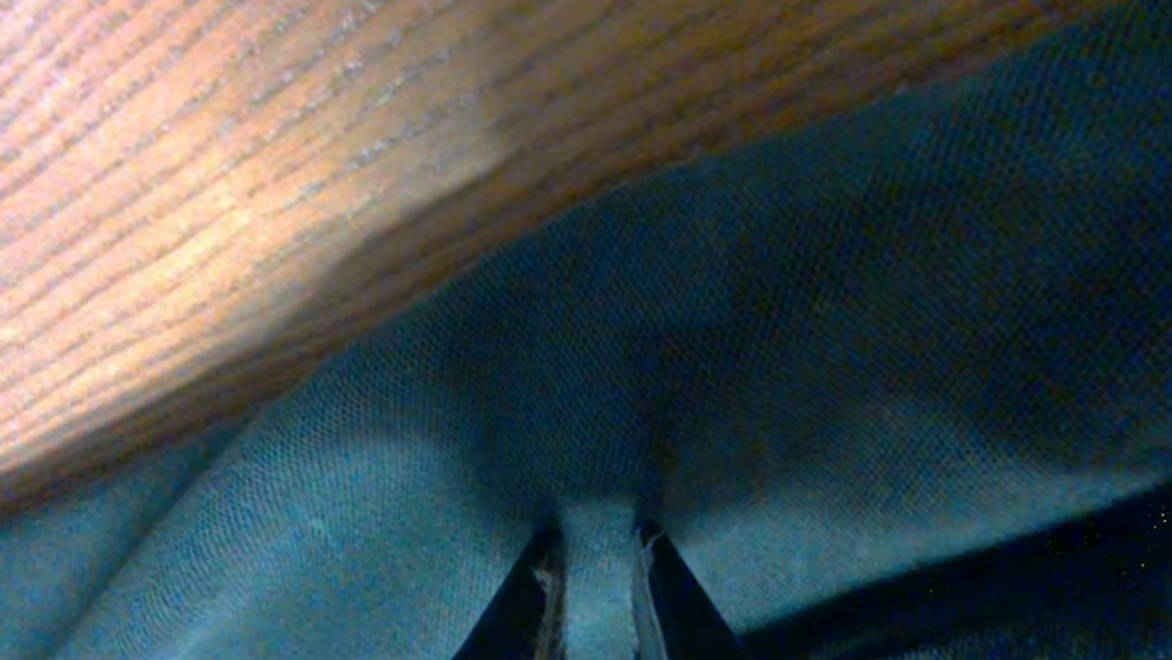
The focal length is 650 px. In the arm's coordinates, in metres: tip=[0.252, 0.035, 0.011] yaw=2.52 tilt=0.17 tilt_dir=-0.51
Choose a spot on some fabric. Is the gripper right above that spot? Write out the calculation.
Fabric: at (861, 349)
Going straight down, the gripper lands at: (605, 527)
Offset right in the image ~ 0.035 m
Offset up in the image ~ 0.032 m
Image right, in the arm's axes = (cos(yaw), sin(yaw)) = (cos(2.52), sin(2.52)) = (-0.813, 0.582)
Image up, in the arm's axes = (-sin(yaw), cos(yaw)) = (-0.582, -0.813)
Move = offset right * image right + offset up * image up = 0.035 * (-0.813, 0.582) + 0.032 * (-0.582, -0.813) = (-0.047, -0.006) m
New position = tip + move = (0.252, 0.035) + (-0.047, -0.006) = (0.205, 0.029) m
Distance to move = sqrt((-0.047)**2 + (-0.006)**2) = 0.047 m
Lined up (within 0.02 m)? 0.047 >= 0.02, so no
